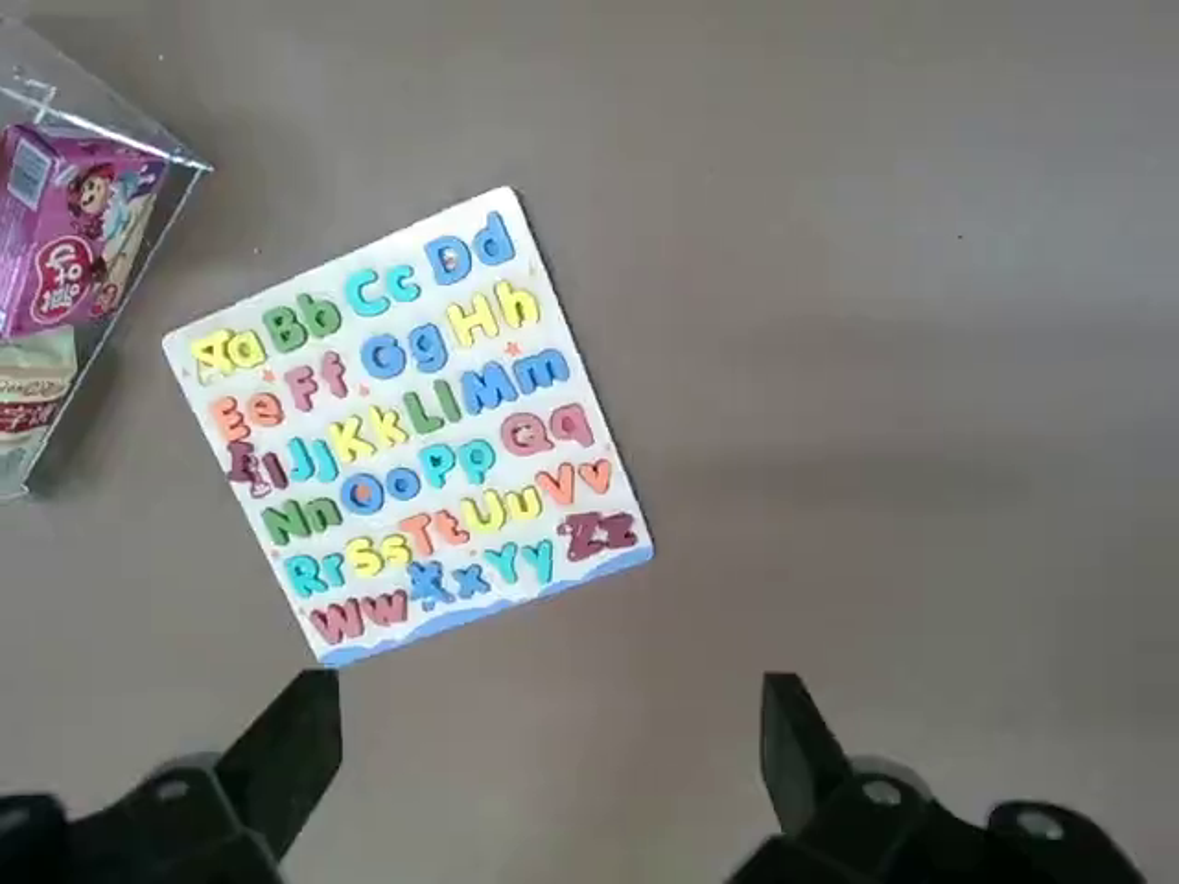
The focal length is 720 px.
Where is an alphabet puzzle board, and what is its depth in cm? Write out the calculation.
Position in the image: (406, 424)
Edge pixels: (335, 261), (478, 618)
Apparent size = sqrt((478 - 335)^2 + (618 - 261)^2) = 385 px
Actual size: about 30.1 cm
Distance from the camera = focal length * actual size / apparent size = 720 * 30.1 / 385 = 56.3 cm
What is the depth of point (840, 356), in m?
0.528
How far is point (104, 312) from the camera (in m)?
0.529
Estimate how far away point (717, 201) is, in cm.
50.8
